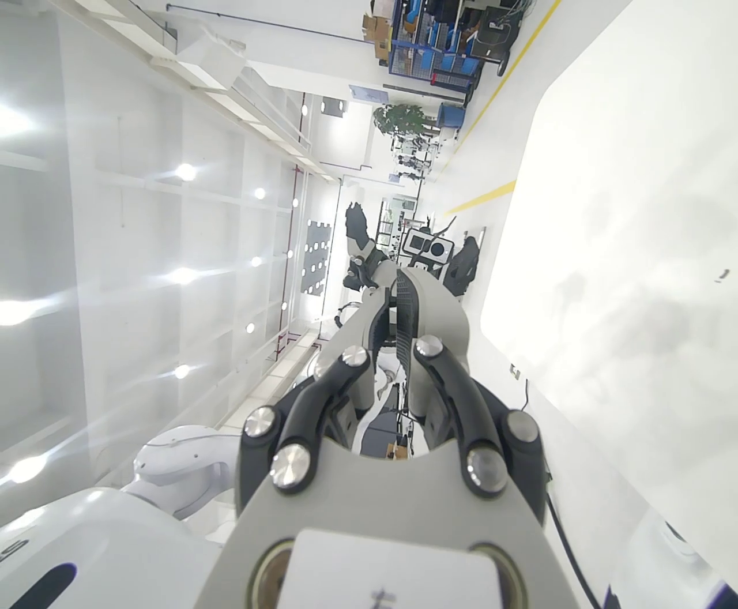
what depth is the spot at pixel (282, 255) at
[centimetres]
775.6 cm

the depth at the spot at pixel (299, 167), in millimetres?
8225 mm

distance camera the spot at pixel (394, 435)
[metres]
3.951 m

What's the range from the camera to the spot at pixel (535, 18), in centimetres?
262.6 cm

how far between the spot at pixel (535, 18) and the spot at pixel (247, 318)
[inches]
288.0 in

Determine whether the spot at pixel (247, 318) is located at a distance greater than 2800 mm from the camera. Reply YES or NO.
YES

